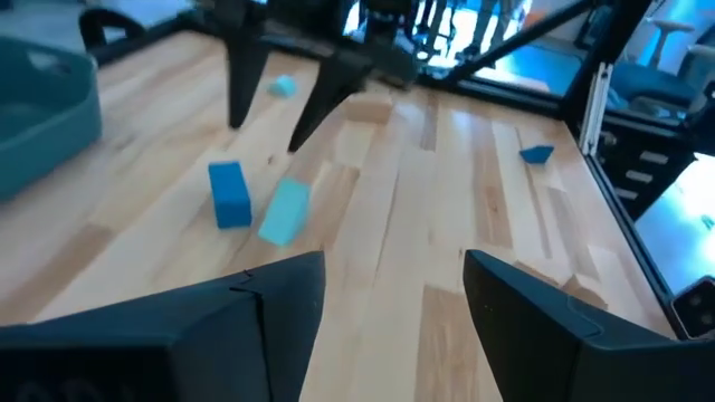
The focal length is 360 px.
Operator: Can you tell me if the tan wooden block at 369,105 is right or left of the darker blue block at 231,200 in this shot? Answer in JSON.
Robot: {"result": "right"}
Operator: If the robot picked up the pale cyan block at 286,213, which way would it have to carry it in the image to reach the tan wooden block at 369,105, down or up? Answer in JSON.
Robot: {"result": "up"}
Operator: Horizontally, is the gripper on the left of the pale cyan block at 286,213? Answer in JSON.
Robot: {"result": false}
Operator: I need the image direction: is the darker blue block at 231,200 up or down from the tan wooden block at 369,105 in this shot? Answer in JSON.
Robot: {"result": "down"}
